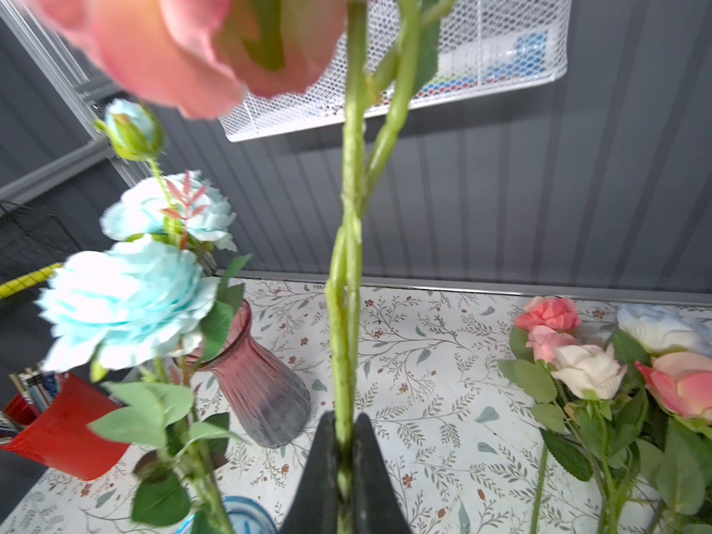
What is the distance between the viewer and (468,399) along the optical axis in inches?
17.06

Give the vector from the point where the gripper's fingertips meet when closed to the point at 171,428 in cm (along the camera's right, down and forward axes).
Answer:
(-10.0, 3.7, 7.2)

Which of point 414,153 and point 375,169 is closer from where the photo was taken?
point 375,169

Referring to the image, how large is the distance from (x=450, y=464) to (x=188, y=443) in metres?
0.33

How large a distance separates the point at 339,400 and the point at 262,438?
0.42 m

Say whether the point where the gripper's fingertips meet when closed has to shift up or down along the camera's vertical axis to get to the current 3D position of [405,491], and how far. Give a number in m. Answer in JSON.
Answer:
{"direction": "down", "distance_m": 0.211}

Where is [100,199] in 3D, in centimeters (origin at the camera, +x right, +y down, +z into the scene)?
(-56.4, -14.0, 63.9)

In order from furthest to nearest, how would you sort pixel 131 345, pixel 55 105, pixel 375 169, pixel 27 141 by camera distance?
pixel 55 105 > pixel 27 141 > pixel 131 345 > pixel 375 169

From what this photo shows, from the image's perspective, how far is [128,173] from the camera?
26.69 inches

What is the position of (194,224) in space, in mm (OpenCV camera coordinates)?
(-100, -25, 182)

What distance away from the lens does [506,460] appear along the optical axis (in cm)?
37.4

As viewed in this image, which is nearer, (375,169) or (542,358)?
(375,169)

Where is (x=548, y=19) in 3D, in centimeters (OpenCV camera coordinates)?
(15.8, -19.1, 24.7)

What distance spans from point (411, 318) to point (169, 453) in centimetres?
44.0

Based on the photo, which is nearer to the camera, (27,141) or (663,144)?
(663,144)

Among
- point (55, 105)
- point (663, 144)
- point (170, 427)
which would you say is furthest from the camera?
point (55, 105)

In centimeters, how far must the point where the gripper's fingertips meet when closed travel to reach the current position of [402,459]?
36.5

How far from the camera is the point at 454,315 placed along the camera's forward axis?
0.54 meters

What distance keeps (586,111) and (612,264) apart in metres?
0.25

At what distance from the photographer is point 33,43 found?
518 millimetres

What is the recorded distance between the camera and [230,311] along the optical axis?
15.9 cm

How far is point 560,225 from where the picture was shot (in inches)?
18.54

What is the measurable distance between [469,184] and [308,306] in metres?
0.39

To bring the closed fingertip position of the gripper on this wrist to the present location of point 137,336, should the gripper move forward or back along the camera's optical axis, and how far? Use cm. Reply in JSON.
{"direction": "forward", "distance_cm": 4.1}

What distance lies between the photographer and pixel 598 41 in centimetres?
32.2

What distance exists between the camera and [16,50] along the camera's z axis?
0.51 meters

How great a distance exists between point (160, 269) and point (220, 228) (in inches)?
2.24
